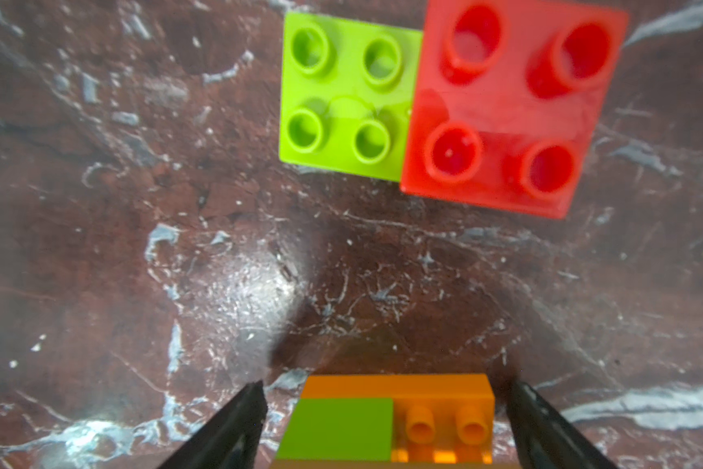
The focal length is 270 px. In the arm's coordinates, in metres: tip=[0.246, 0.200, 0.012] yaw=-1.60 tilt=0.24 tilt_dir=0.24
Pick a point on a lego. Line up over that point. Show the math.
Lego: pixel (519, 62)
Going straight down, the gripper lands at: (385, 396)
Gap right in the picture: about 0.022 m
Gap up in the picture: about 0.088 m
Picture right, in the arm's axes = (cos(yaw), sin(yaw)) = (cos(-1.60), sin(-1.60)) = (-0.029, -1.000)
Picture up, in the arm's axes = (-sin(yaw), cos(yaw)) = (1.000, -0.029)
Move = gap right * picture right + gap up * picture up = 0.022 * (-0.029, -1.000) + 0.088 * (1.000, -0.029) = (0.087, -0.025) m
Target = tip + move = (0.246, 0.200) + (0.087, -0.025) = (0.333, 0.175) m
Distance to move = sqrt(0.087^2 + (-0.025)^2) = 0.091 m
Lined up before the move (within 0.02 m)? 0.091 >= 0.02, so no
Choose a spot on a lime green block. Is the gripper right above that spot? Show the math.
Lime green block: pixel (335, 428)
Going straight down, the gripper lands at: (385, 396)
Gap right in the picture: about -0.014 m
Gap up in the picture: about 0.005 m (measured in the arm's xy plane; from this camera angle, the point appears below the landing spot)
Picture right, in the arm's axes = (cos(yaw), sin(yaw)) = (cos(-1.60), sin(-1.60)) = (-0.029, -1.000)
Picture up, in the arm's axes = (-sin(yaw), cos(yaw)) = (1.000, -0.029)
Move = gap right * picture right + gap up * picture up = -0.014 * (-0.029, -1.000) + 0.005 * (1.000, -0.029) = (0.005, 0.014) m
Target = tip + move = (0.246, 0.200) + (0.005, 0.014) = (0.251, 0.214) m
Distance to move = sqrt(0.005^2 + 0.014^2) = 0.015 m
Lined up (within 0.02 m)? 0.015 < 0.02, so yes
